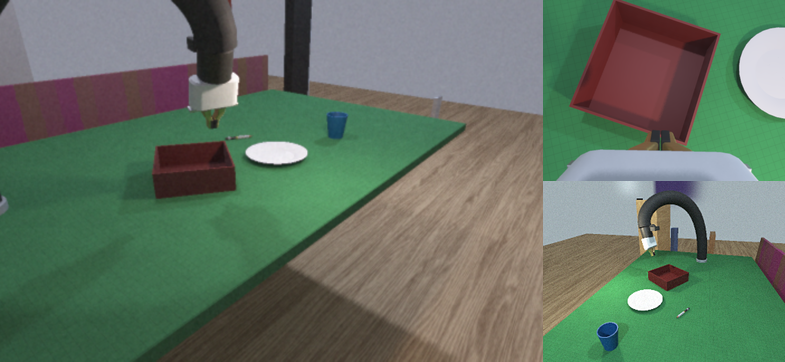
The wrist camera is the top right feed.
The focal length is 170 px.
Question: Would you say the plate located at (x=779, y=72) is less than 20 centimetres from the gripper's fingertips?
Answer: Nope

